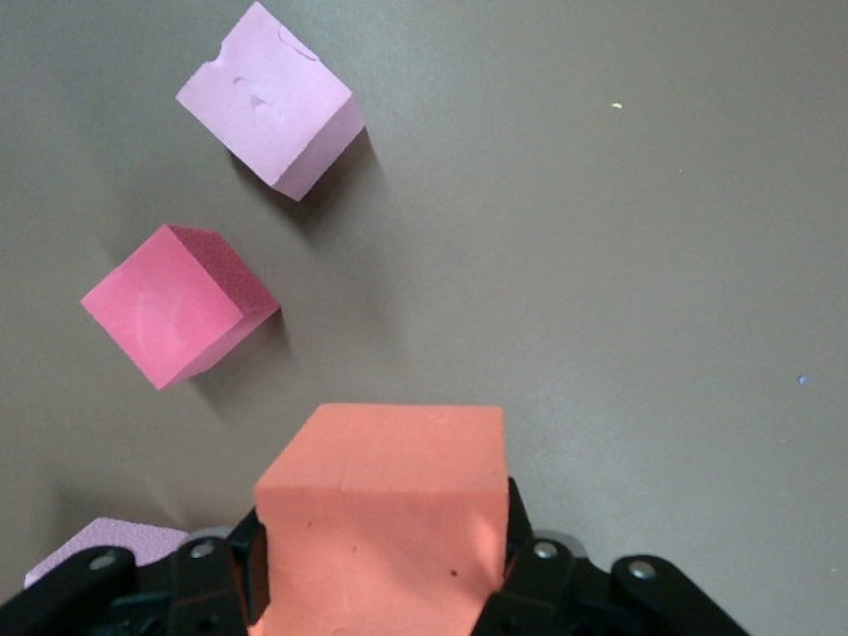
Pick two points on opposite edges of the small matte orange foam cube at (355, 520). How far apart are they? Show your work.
Real size ~ 5.9 cm
Opposite edges: (261, 520), (506, 520)
Size in the image = 506 - 261 = 245 px
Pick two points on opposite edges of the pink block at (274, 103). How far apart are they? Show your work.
Real size ~ 5.9 cm
Opposite edges: (232, 150), (317, 57)
Size in the image = sqrt((317 - 232)**2 + (150 - 57)**2) = 126 px
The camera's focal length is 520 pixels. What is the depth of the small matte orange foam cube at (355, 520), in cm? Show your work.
Depth = focal length * real size / size in the image = 520 * 5.9 / 245 = 12.5 cm
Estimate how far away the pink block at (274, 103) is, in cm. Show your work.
Depth = focal length * real size / size in the image = 520 * 5.9 / 126 = 24.3 cm
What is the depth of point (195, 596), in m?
0.093
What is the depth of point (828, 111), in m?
0.298
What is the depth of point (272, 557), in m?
0.126
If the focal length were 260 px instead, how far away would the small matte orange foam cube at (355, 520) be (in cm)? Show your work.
Depth = focal length * real size / size in the image = 260 * 5.9 / 245 = 6.3 cm
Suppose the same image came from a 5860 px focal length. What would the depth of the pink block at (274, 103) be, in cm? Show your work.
Depth = focal length * real size / size in the image = 5860 * 5.9 / 126 = 274.4 cm
